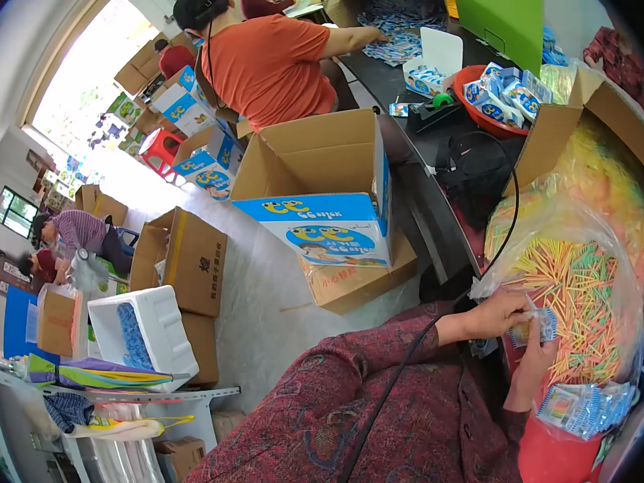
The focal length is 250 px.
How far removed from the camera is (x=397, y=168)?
3.236 feet

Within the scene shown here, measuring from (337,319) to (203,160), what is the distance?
112.8cm

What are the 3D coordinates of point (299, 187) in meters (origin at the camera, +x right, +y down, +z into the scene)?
(-0.066, -0.163, 0.732)

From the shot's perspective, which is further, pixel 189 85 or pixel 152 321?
pixel 189 85

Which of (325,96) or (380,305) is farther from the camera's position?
(380,305)

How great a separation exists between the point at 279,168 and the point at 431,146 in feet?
1.38

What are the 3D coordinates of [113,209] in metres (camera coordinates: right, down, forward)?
(-2.289, -0.370, 2.000)

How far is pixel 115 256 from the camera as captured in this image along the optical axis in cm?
121.5

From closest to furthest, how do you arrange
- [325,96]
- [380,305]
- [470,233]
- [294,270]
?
1. [470,233]
2. [325,96]
3. [380,305]
4. [294,270]

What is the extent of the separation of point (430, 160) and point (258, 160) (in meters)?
0.42

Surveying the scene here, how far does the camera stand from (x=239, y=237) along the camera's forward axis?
1476mm

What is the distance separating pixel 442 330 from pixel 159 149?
242.5 cm

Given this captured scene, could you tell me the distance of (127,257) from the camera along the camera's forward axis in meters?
1.28

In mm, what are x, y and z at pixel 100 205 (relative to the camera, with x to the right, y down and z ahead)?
(-2361, -405, 1847)

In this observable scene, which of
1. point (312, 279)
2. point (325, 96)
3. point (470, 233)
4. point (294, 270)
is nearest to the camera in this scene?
point (470, 233)

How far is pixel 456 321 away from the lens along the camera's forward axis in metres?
0.33

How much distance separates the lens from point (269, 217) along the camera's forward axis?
534 mm

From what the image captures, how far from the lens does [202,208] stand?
1.68m

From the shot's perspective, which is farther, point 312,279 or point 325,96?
point 312,279

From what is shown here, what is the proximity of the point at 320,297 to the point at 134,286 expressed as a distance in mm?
1046

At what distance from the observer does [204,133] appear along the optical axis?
130.3cm

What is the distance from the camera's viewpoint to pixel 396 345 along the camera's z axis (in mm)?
331

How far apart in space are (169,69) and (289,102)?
2.53 meters
